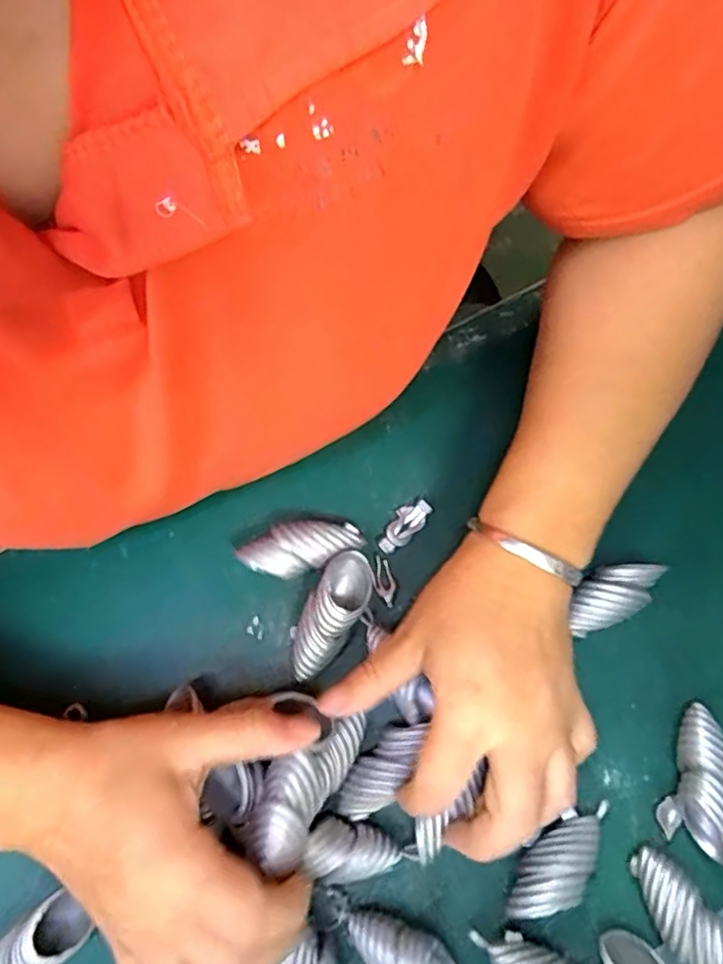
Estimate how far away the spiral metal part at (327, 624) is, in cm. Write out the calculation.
Opposite edges: (366, 557), (296, 680)
True span ≈ 7.2 cm
Span in the image = √((366 - 296)² + (680 - 557)²) = 142 px
Focal length ≈ 640 px
Depth = focal length · true span / span in the image = 640 · 7.2 / 142 = 32.5 cm
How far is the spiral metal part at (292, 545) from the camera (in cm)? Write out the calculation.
Opposite edges: (242, 563), (355, 526)
True span ≈ 6.2 cm
Span in the image = √((355 - 242)² + (563 - 526)²) = 119 px
Depth = focal length · true span / span in the image = 640 · 6.2 / 119 = 33.3 cm
